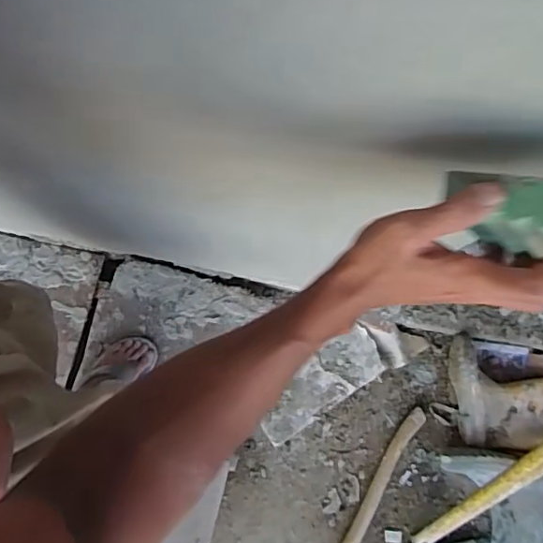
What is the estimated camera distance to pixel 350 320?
39.4 centimetres

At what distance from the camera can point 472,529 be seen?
1.320 meters

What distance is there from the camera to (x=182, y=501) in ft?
1.143

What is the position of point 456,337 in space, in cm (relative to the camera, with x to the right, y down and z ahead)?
(45.7, 15.0, 134.6)

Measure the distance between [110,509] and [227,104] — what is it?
0.974ft

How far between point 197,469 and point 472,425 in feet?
3.640

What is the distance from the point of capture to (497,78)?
12.46 inches

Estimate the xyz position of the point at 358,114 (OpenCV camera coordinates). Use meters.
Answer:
(0.067, -0.124, 0.393)

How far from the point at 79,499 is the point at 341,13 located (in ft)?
1.089

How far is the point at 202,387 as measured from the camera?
374mm

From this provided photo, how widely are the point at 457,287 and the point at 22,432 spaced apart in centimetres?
45.2

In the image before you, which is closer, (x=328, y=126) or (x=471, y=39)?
(x=471, y=39)

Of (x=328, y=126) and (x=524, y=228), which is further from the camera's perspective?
(x=328, y=126)

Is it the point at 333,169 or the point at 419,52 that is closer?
the point at 419,52

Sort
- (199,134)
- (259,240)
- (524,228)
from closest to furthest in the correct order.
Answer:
(524,228), (199,134), (259,240)

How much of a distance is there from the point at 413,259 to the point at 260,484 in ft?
3.607

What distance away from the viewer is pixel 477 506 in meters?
0.998

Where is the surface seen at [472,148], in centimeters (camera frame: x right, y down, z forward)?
(16.0, -10.1, 40.8)

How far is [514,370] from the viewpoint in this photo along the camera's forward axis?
1.387 m

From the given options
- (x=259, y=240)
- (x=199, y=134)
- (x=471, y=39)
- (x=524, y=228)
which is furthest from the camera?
(x=259, y=240)

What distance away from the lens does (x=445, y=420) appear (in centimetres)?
136.5

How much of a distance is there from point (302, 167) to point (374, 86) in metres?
0.167

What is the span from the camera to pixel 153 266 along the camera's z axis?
1.334m
